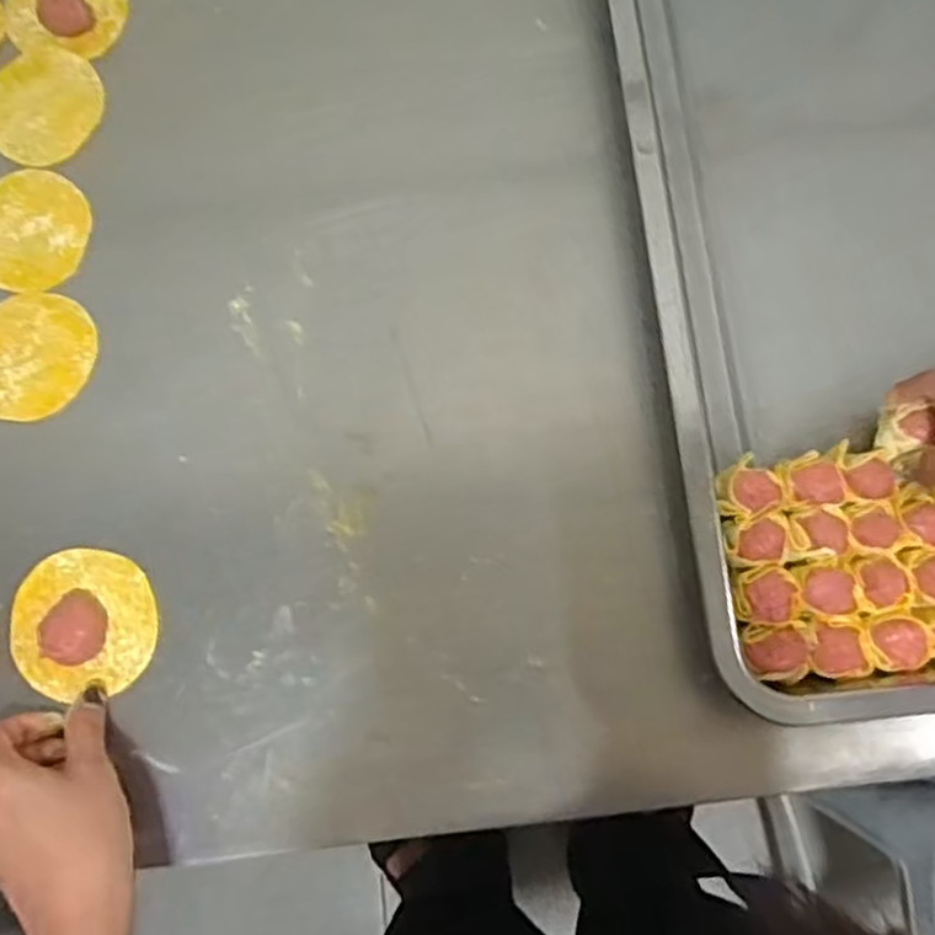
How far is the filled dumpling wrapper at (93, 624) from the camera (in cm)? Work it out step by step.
Endpoints: (71, 548), (71, 702)
True span ≈ 8.6 cm
Span in the image = 702 - 548 = 154 px
Focal length ≈ 870 px
Depth = focal length · true span / span in the image = 870 · 8.6 / 154 = 48.6 cm
